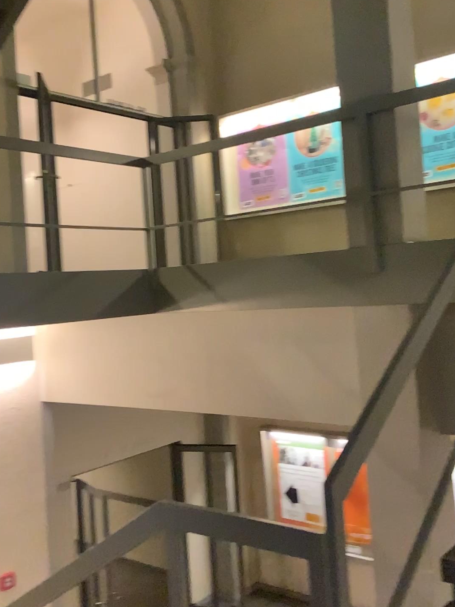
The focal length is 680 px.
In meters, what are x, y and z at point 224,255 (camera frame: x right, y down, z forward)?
(-0.02, -0.34, 4.78)

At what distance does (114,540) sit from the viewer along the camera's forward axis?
2324 mm

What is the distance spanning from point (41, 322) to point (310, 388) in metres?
1.91

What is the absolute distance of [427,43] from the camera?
412cm

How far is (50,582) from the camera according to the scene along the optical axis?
2.46 m

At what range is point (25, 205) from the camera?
175 inches

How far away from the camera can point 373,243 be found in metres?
4.15

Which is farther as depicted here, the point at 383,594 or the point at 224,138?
the point at 224,138

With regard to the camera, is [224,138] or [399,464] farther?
[224,138]

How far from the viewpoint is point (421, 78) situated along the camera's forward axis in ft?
13.2

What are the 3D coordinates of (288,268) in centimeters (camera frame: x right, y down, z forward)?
(41, -24, 456)

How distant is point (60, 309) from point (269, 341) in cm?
148

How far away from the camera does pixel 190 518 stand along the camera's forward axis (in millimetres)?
2251

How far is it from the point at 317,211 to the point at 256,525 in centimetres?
255

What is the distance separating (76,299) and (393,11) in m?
2.83

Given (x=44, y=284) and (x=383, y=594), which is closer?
(x=383, y=594)

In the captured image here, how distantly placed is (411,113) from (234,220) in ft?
4.45

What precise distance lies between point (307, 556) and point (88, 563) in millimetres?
903

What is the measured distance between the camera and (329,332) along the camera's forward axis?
179 inches

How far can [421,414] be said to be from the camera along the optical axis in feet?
13.8

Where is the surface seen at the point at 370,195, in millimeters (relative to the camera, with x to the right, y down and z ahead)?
(890, -670, 4151)
